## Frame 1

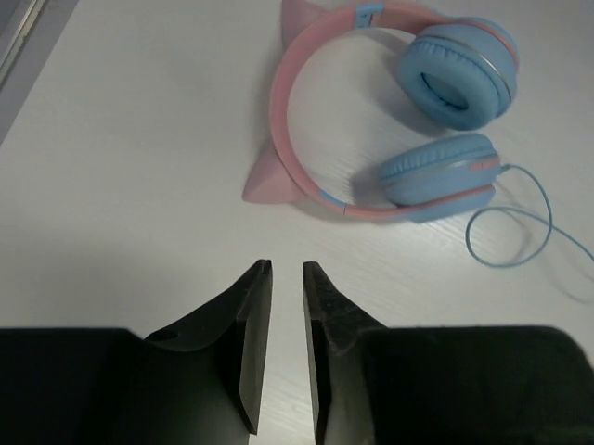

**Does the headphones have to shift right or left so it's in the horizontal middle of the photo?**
Left

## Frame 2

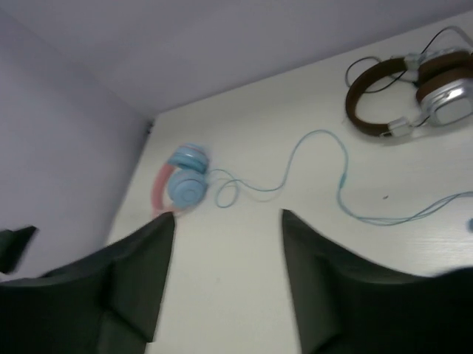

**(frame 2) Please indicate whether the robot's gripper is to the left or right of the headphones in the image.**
Left

